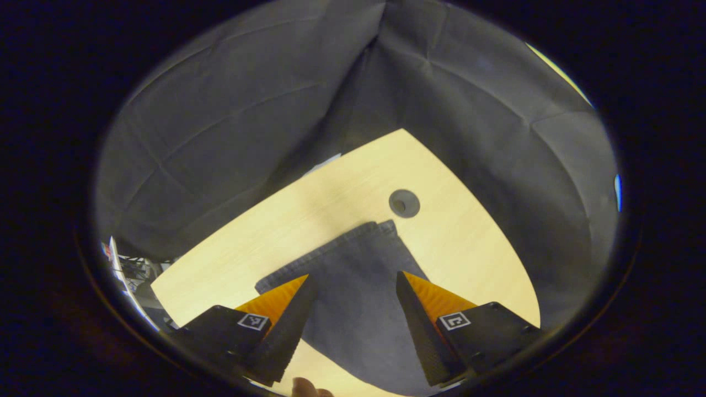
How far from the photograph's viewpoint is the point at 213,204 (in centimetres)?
65.3

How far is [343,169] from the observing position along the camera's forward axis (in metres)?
0.33

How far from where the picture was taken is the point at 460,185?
335 millimetres

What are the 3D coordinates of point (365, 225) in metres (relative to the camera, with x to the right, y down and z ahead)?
(0.020, 0.048, 0.282)

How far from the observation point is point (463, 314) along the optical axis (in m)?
0.06

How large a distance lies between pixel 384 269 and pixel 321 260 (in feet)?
0.33

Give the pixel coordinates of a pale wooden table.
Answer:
(342, 198)

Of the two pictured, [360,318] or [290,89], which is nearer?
[360,318]

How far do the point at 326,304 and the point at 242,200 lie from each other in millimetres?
807

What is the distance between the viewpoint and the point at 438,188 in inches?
12.76

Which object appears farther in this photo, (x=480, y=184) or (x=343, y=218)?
(x=480, y=184)

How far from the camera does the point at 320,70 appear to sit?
0.45 meters

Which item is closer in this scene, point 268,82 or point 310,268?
point 310,268

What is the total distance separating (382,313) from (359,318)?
3.9cm

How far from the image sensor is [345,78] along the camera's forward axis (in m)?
0.54

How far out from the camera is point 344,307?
22.7cm

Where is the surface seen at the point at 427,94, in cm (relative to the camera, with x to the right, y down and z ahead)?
(21.3, -34.5, 38.2)
